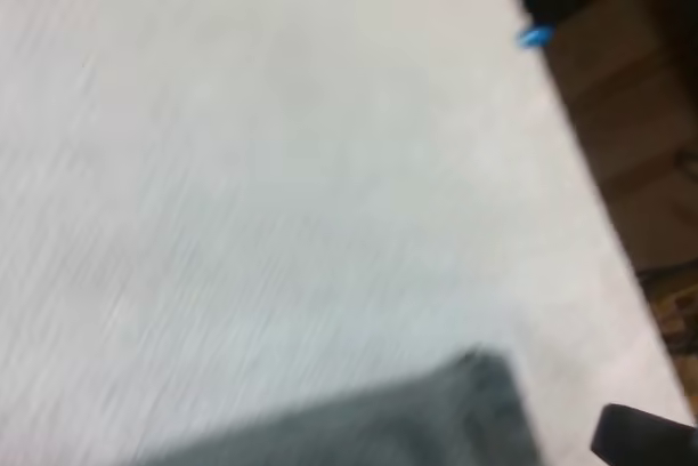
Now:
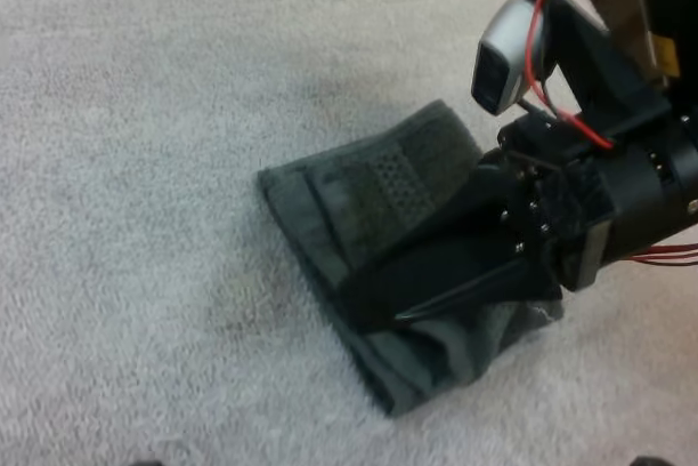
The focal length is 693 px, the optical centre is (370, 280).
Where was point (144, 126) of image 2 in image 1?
[229, 330]
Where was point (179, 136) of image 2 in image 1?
[268, 345]
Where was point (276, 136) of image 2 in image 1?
[367, 345]
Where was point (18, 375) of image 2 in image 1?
out of view
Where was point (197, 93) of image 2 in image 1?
[288, 285]
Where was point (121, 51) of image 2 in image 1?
[208, 225]
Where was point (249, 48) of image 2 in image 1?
[340, 229]
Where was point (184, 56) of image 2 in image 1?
[275, 235]
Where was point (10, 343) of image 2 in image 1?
out of view
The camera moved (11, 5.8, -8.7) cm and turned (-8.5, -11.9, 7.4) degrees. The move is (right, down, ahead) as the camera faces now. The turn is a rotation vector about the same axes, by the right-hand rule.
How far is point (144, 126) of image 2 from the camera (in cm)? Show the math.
In image 1: (229, 330)
Lens distortion: small
Corrected for the turn = (229, 330) rotated by (8.5, 11.9, -7.4) degrees = (376, 235)
Disparity in x = 376 − 144 = 232 px
Pixels from centre = 376 − 370 = 6 px
Depth = (focal length × move right − pixels from centre × move ahead) ÷ disparity = (693 × 11 − 6 × (-8.7)) ÷ 232 = (7623 − (-52.2)) ÷ 232 = 7675.2 ÷ 232 = 33.1 cm
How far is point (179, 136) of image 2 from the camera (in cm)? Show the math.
In image 1: (268, 345)
Lens distortion: small
Corrected for the turn = (268, 345) rotated by (8.5, 11.9, -7.4) degrees = (415, 245)
Disparity in x = 415 − 179 = 236 px
Pixels from centre = 415 − 370 = 45 px
Depth = (focal length × move right − pixels from centre × move ahead) ÷ disparity = (693 × 11 − 45 × (-8.7)) ÷ 236 = (7623 − (-391.5)) ÷ 236 = 8014.5 ÷ 236 = 34.0 cm
